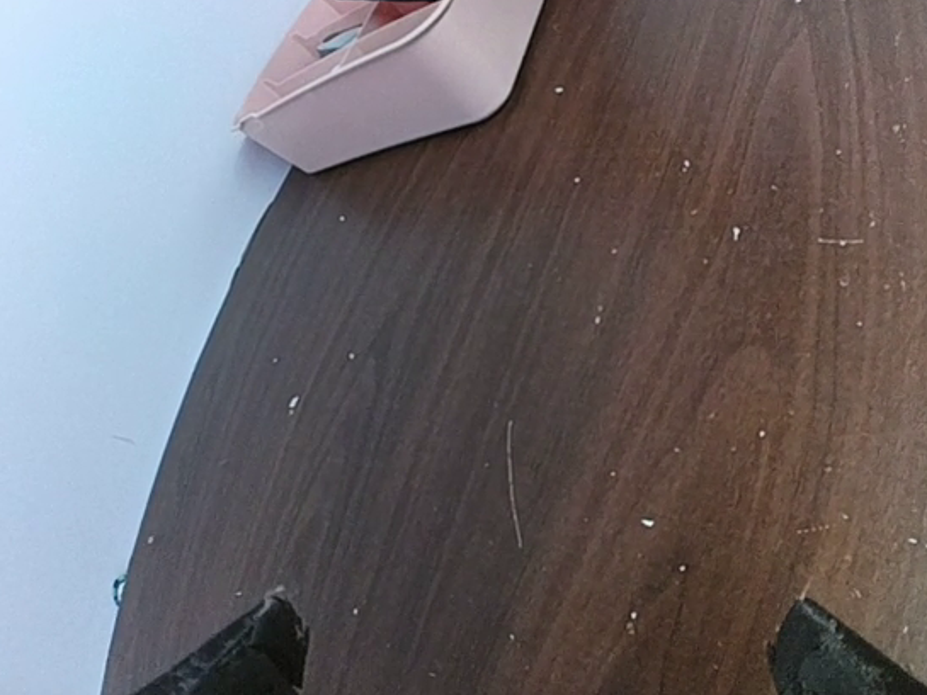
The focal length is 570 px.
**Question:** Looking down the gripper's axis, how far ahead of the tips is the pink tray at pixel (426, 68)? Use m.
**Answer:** Approx. 0.280 m.

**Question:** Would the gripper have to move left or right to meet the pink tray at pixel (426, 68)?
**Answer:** My answer: left.

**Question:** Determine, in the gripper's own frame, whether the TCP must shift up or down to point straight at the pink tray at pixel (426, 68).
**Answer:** You'd move up.

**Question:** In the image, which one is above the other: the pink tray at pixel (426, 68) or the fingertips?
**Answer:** The pink tray at pixel (426, 68) appears above the fingertips in the image.

